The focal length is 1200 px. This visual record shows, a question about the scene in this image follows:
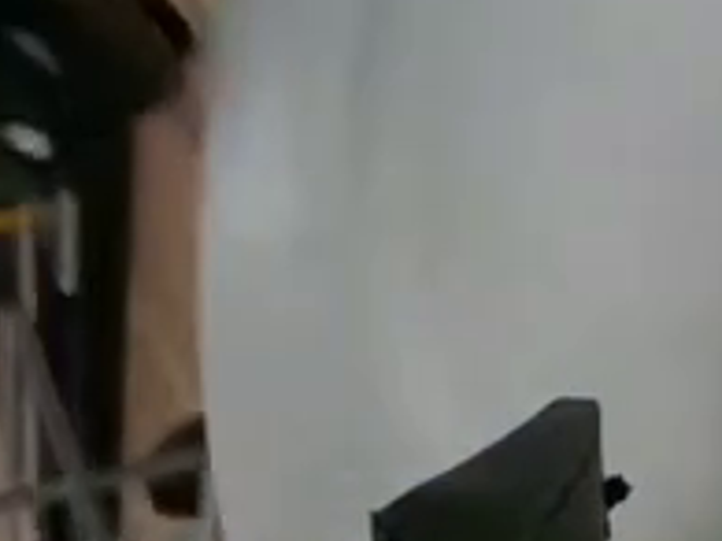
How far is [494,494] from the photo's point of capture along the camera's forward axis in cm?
8.4

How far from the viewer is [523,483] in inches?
3.41

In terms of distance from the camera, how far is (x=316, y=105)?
21.0 centimetres

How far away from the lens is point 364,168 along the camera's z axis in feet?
0.67

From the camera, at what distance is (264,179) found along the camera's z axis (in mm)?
219

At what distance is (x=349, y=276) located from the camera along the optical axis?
0.21m
